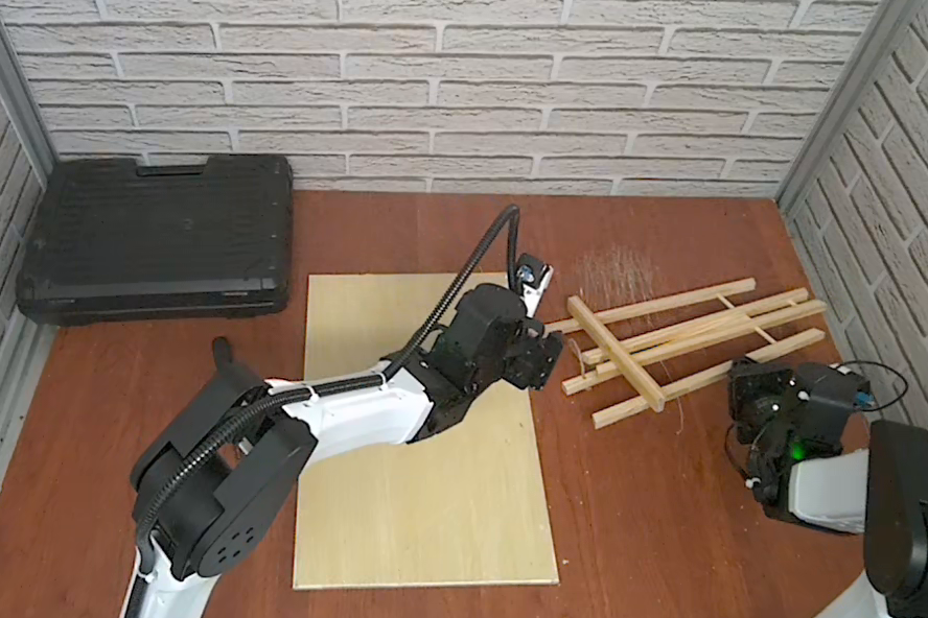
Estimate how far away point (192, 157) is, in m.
1.207
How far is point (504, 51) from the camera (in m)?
1.066
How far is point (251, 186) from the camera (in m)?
1.167
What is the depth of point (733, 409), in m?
0.900
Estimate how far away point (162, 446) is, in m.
0.549
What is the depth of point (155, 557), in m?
0.556
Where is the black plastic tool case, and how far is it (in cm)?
(116, 242), 107.3 cm
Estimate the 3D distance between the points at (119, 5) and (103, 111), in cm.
18.8
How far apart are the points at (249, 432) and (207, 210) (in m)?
0.640
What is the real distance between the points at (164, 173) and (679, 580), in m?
0.899
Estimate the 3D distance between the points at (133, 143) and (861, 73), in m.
1.067
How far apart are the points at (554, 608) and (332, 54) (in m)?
0.767
